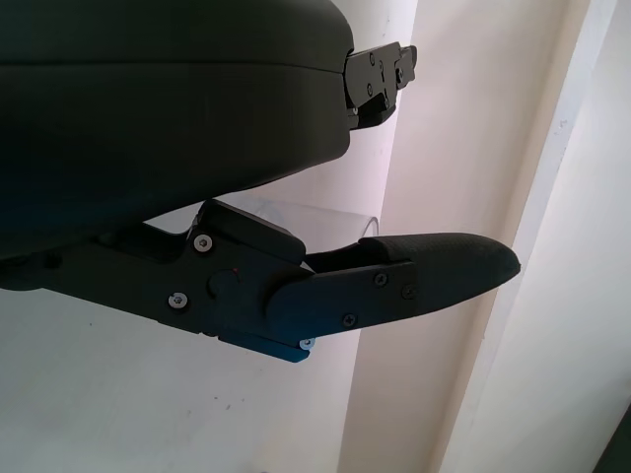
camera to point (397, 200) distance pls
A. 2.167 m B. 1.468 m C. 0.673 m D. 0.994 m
C.
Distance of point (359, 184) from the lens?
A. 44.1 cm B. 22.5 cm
A.
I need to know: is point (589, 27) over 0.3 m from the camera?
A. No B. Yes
B.
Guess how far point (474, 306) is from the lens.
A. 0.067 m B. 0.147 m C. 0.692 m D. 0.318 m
C.
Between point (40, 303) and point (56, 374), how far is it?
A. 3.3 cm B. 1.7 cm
A.
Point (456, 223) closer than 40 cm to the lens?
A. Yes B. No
B.
